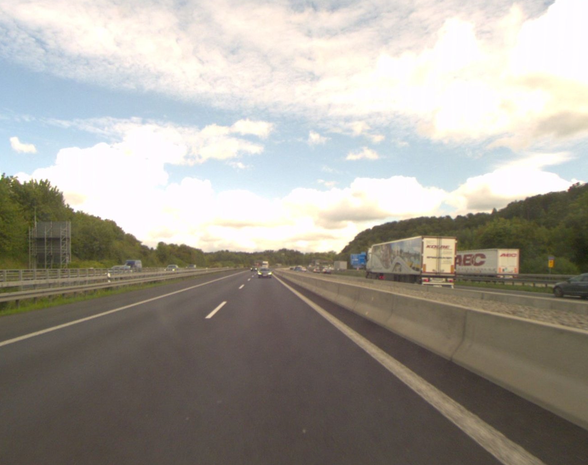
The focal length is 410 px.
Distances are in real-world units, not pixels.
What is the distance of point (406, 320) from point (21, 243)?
56503 mm

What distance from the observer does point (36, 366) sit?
6792 millimetres

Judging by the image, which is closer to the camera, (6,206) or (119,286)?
(119,286)

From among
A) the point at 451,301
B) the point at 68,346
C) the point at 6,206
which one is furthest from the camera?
the point at 6,206

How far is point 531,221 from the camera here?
63649 millimetres

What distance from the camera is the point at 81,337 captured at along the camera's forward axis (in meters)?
9.59

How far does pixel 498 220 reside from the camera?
71.1 meters

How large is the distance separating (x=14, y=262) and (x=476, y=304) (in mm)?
56234

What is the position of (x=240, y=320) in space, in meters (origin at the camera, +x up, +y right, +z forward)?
(-2.74, -1.71, 12.40)

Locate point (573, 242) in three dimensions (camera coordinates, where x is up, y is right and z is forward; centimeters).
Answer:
(-200, 4494, 7125)

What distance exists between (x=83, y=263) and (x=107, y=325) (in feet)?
209

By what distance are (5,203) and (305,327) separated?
2101 inches

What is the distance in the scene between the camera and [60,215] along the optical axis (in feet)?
202

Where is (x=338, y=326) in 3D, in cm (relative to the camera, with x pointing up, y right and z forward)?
(-255, 114, 1097)

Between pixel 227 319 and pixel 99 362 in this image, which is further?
pixel 227 319

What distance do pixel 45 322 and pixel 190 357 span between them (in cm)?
800

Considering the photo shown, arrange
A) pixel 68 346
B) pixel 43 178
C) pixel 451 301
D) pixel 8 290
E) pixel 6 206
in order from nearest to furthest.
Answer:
pixel 68 346
pixel 451 301
pixel 8 290
pixel 6 206
pixel 43 178

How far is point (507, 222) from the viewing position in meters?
70.0

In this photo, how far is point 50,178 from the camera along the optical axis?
62.6 meters

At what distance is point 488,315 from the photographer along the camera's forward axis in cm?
809

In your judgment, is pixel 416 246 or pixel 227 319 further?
pixel 416 246

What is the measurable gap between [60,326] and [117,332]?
105 inches

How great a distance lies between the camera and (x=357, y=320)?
39.4 feet
